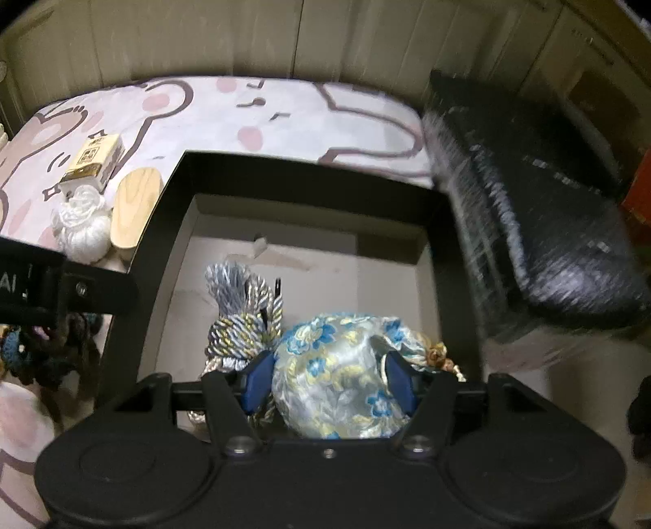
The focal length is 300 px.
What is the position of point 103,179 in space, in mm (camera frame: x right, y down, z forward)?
(-224, -111, 227)

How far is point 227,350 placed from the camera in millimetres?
159

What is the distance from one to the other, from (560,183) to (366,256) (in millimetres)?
257

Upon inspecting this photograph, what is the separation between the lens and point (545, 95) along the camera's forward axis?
341 millimetres

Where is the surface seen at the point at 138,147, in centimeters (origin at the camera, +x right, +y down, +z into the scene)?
(-22.3, -16.8, 27.7)

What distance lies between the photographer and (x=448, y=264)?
217 millimetres

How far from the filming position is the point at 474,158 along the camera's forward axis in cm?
25.5

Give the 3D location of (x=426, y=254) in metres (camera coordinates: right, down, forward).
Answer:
(0.083, -0.032, 0.254)

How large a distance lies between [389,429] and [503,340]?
5.99 inches

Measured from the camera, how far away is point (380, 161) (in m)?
0.329

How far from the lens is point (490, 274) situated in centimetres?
21.8

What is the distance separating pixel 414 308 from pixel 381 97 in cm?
34.7

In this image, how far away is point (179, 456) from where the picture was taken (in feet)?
0.162

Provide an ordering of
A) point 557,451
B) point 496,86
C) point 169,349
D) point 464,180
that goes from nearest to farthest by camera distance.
point 557,451 < point 169,349 < point 464,180 < point 496,86

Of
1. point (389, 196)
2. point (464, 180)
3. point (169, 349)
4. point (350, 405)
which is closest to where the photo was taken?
point (350, 405)

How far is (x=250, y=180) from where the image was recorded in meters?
0.205

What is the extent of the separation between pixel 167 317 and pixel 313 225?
0.452 ft

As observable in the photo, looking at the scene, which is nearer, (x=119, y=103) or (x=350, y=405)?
(x=350, y=405)

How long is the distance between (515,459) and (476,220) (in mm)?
239

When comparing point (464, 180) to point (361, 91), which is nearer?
point (464, 180)

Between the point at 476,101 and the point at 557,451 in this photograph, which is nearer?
the point at 557,451

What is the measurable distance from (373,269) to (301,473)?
8.35 inches

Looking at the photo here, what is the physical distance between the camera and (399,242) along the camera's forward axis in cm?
26.4
